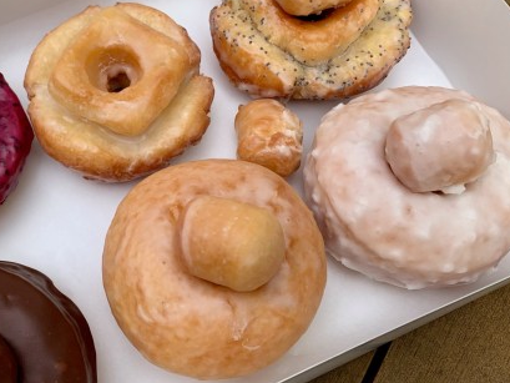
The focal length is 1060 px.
- For this image, determine the depth of the doughnut near (212,267). (in mm)
- 406 mm
- Any idea how wide the doughnut near (212,267) is? (in mm)
- 89 mm
